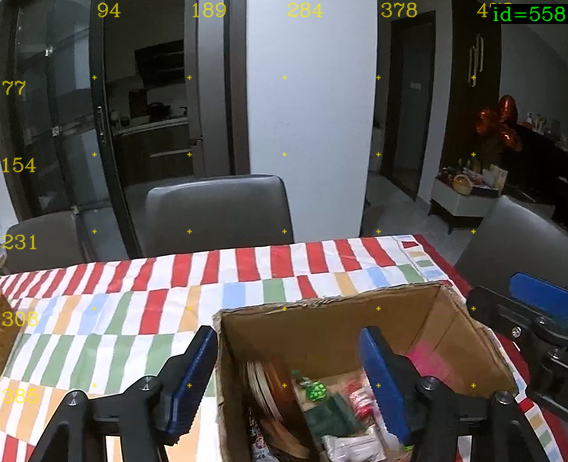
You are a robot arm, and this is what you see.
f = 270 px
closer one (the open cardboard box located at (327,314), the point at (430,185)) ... the open cardboard box located at (327,314)
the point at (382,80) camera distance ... 2.96 m
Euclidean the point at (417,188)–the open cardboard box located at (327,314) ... 2.84 m
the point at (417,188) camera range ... 2.65 m
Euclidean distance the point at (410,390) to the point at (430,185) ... 2.76 m
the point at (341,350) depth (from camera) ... 0.27 m
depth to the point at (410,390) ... 0.07 m
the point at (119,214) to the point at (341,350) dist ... 1.50 m
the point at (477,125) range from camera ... 1.92 m
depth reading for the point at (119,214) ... 1.36 m
